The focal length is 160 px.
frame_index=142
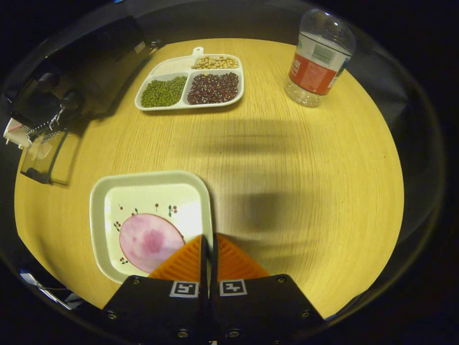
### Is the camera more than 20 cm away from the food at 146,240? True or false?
False

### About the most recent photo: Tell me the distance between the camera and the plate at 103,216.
Roughly 14.0 cm

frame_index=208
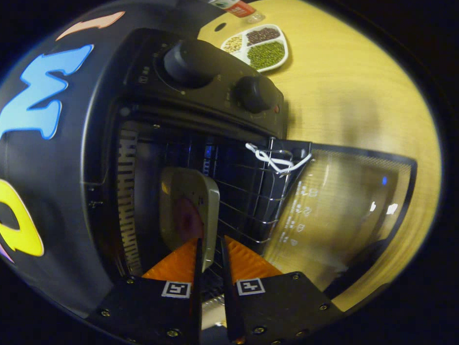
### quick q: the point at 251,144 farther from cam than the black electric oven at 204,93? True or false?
True

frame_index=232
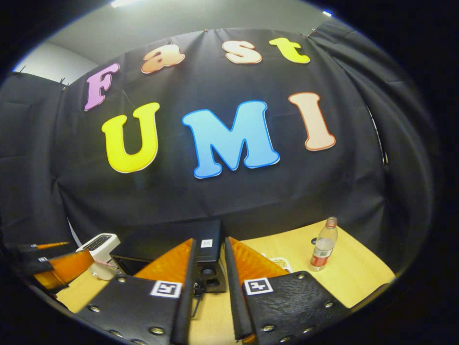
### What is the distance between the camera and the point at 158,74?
Roughly 53.1 cm

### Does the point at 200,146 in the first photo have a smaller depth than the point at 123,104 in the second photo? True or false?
False

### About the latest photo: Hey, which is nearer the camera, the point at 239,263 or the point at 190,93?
The point at 239,263

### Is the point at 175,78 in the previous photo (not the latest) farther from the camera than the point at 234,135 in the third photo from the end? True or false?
False

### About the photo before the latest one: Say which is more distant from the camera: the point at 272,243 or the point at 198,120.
The point at 272,243

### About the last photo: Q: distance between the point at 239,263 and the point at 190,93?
Roughly 66.1 cm

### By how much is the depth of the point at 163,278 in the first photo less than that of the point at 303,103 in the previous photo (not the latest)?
9.9 cm

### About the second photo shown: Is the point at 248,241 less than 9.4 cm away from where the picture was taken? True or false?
False

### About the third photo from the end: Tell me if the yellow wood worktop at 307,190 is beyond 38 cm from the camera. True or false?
False

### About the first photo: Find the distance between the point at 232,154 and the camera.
Roughly 16.6 cm

